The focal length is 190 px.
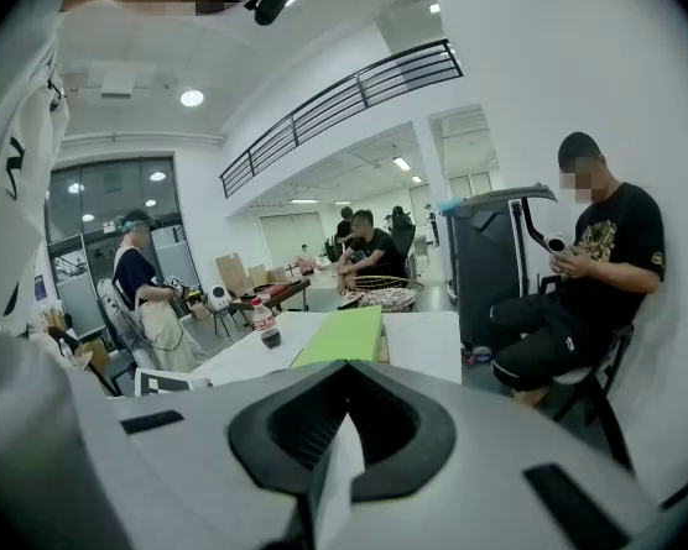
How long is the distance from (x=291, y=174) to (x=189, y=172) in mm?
3273

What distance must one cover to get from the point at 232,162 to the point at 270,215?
2166mm

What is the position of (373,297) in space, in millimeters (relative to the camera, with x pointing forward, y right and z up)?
(1377, 216, -166)

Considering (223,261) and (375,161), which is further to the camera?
(223,261)

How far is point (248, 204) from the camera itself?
4.37 m

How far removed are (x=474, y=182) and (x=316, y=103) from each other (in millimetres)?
5266

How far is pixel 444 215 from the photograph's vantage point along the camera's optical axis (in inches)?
42.73

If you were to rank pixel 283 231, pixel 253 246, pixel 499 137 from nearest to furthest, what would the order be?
pixel 499 137 < pixel 253 246 < pixel 283 231

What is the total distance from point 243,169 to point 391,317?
5096 millimetres

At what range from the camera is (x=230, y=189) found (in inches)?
179.27

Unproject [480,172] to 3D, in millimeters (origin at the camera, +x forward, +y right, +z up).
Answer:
(4756, 4384, 3289)

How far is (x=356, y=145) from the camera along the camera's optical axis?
263.4cm

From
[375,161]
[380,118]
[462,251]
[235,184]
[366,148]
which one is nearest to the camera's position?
[462,251]

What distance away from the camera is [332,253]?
7108 millimetres

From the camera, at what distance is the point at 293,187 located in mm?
4378

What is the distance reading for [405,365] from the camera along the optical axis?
349mm

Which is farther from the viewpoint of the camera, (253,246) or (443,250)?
(253,246)

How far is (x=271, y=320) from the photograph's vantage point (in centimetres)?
53.6

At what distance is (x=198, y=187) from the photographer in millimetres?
4080

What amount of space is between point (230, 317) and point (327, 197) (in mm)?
4496

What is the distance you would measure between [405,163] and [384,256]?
3.20m

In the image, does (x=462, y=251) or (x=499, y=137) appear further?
(x=499, y=137)

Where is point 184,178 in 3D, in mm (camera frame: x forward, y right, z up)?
(3734, -4206, 2538)
